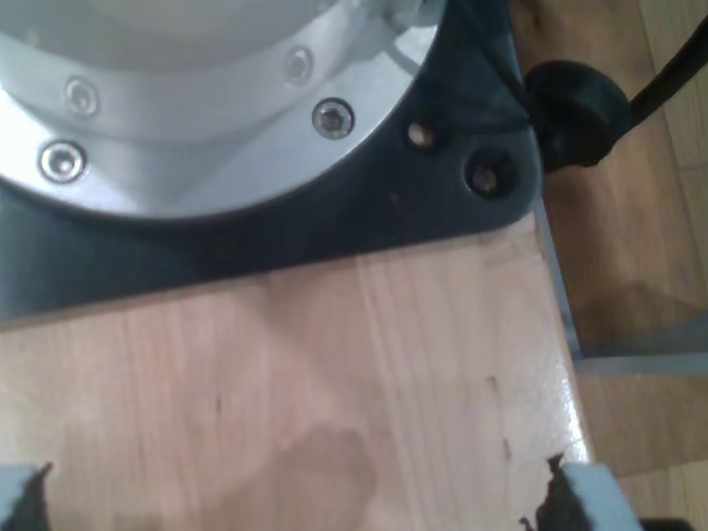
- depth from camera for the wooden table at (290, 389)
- 18.4 cm
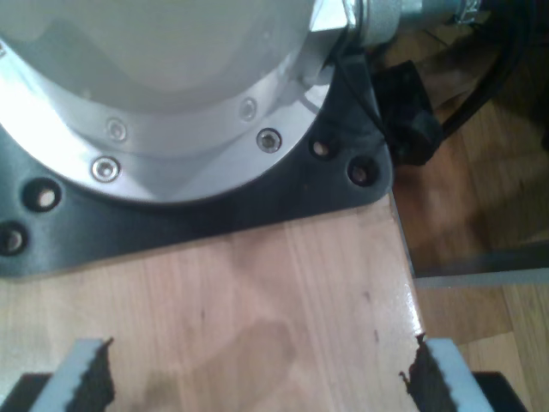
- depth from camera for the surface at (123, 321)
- 17.9 cm
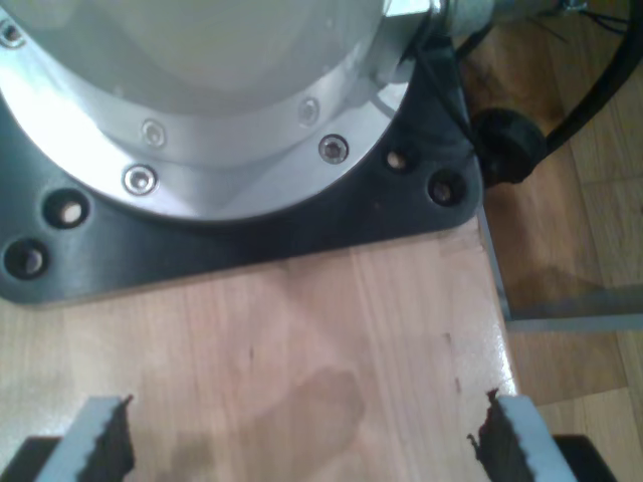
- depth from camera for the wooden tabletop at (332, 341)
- 18.5 cm
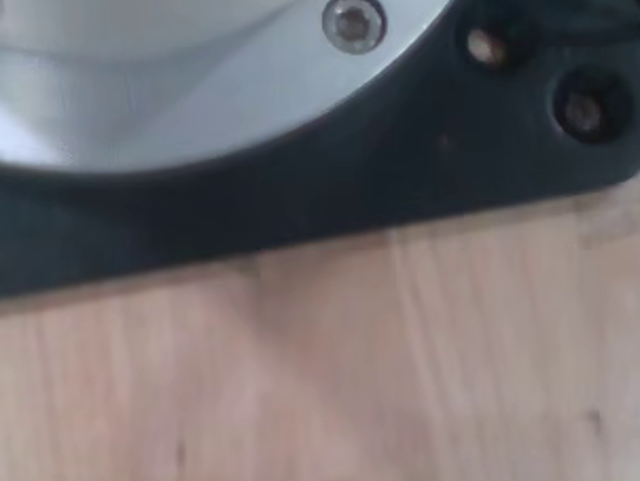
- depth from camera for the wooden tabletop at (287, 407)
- 18.5 cm
